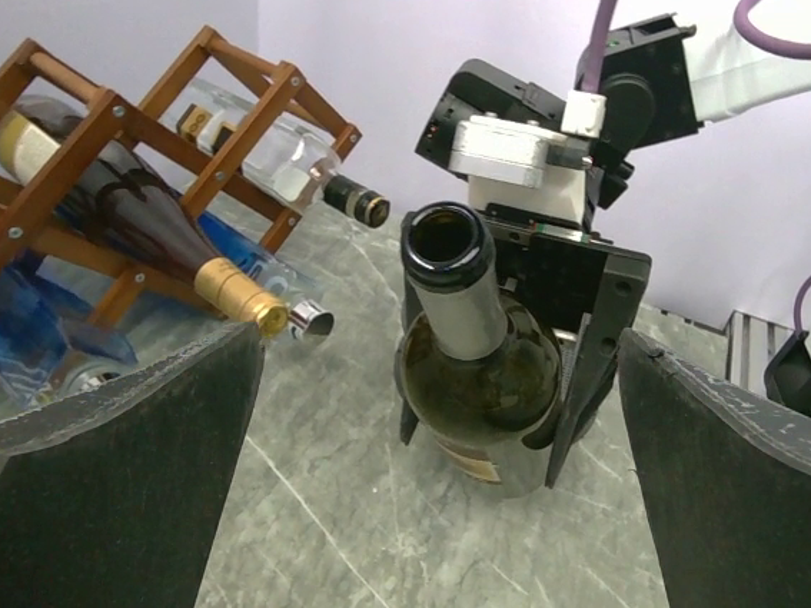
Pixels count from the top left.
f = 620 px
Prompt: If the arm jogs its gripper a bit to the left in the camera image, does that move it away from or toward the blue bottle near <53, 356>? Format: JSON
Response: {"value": "toward"}

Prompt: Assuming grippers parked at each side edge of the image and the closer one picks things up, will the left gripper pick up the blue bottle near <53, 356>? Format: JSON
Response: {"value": "yes"}

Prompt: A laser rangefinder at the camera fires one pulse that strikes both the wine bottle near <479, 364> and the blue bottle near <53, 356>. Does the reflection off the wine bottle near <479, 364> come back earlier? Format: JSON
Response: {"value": "yes"}

